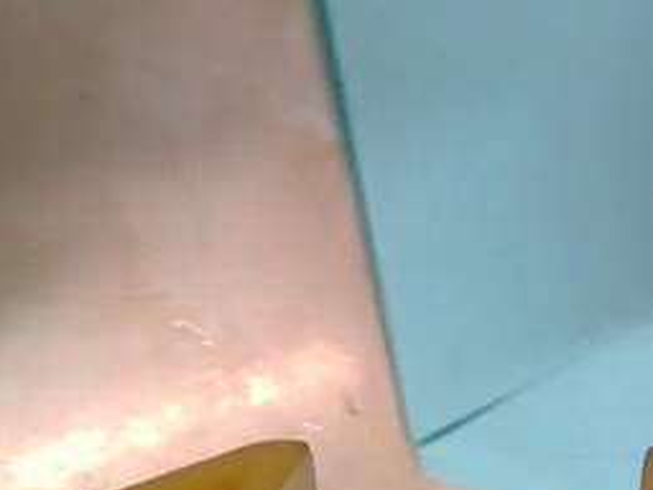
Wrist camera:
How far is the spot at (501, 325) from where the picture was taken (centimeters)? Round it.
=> roughly 16 centimeters
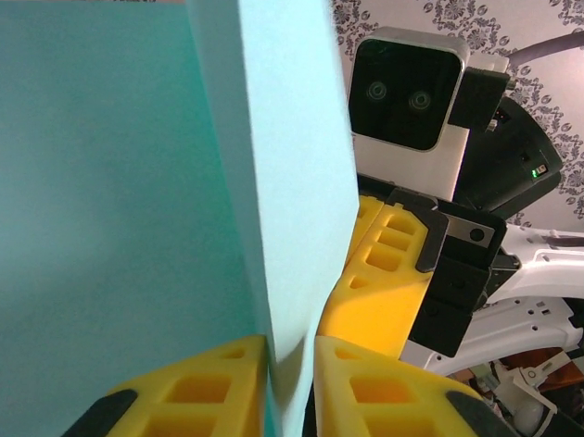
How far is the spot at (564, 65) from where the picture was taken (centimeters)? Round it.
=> roughly 57 centimeters
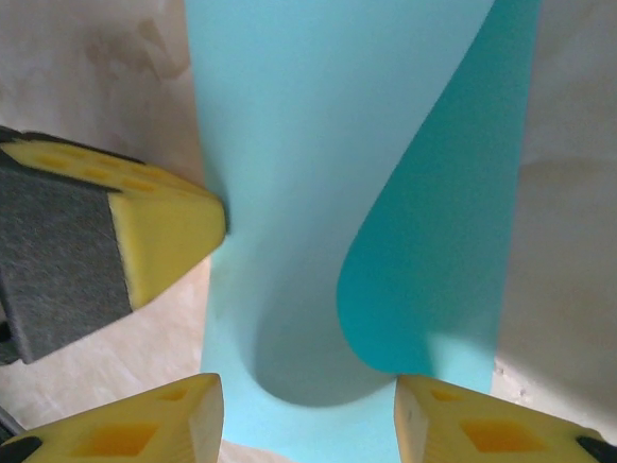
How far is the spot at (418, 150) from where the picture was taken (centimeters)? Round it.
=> roughly 10 centimeters
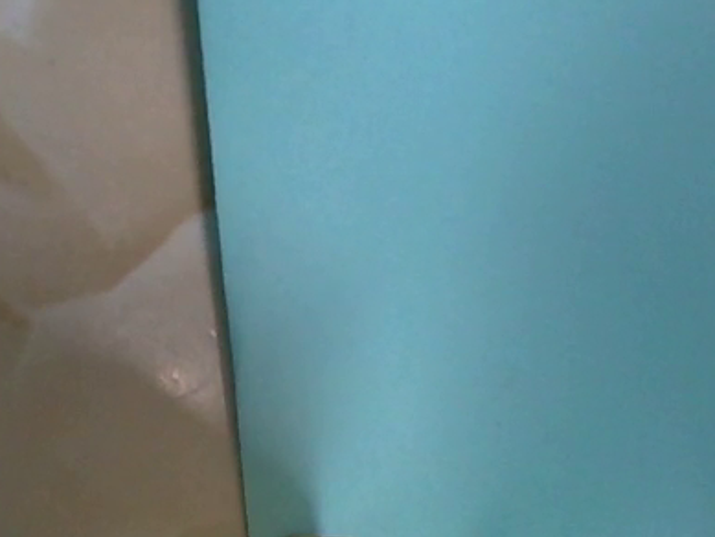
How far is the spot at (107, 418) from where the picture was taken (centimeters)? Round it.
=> roughly 7 centimeters
